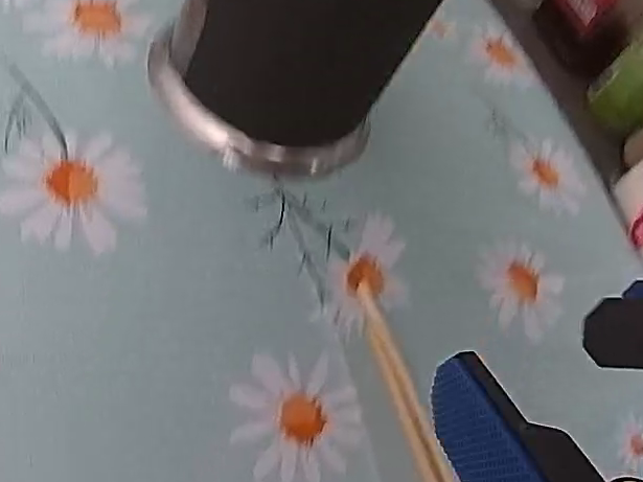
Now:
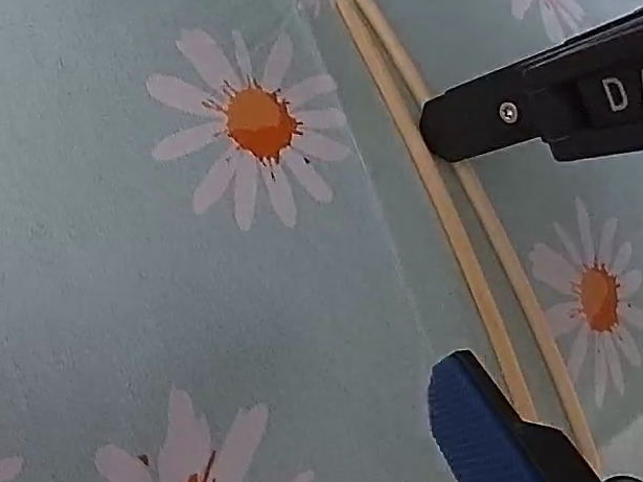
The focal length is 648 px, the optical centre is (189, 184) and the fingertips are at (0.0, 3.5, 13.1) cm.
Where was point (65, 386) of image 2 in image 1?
out of view
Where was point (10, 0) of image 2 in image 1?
[142, 324]
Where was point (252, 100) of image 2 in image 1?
[298, 403]
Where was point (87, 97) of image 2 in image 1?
[190, 397]
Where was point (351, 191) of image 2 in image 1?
[360, 467]
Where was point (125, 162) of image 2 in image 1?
[212, 442]
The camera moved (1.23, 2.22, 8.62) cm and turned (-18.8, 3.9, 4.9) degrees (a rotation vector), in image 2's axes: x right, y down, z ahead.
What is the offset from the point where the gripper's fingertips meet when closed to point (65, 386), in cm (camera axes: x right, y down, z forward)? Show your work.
Same point in image 1: out of view, so can't triangulate
Depth by eye ≈ 13.1 cm
Right of the camera ≈ -2.6 cm
Down from the camera ≈ 4.3 cm
From the fingertips = (right, down, depth) − fingertips = (-2.6, 4.3, 13.1) − (0.0, 3.5, 13.1) = (-2.6, 0.8, 0.0) cm
Between the fingers? maybe
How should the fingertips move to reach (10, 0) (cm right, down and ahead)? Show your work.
Same point in image 1: (142, 324)
Lens distortion: too large to triangulate
Depth by eye ≈ 15.6 cm
Right of the camera ≈ -4.6 cm
Down from the camera ≈ -4.7 cm
From the fingertips = (right, down, depth) − fingertips = (-4.6, -4.7, 15.6) − (0.0, 3.5, 13.1) = (-4.6, -8.2, 2.5) cm
Between the fingers? no
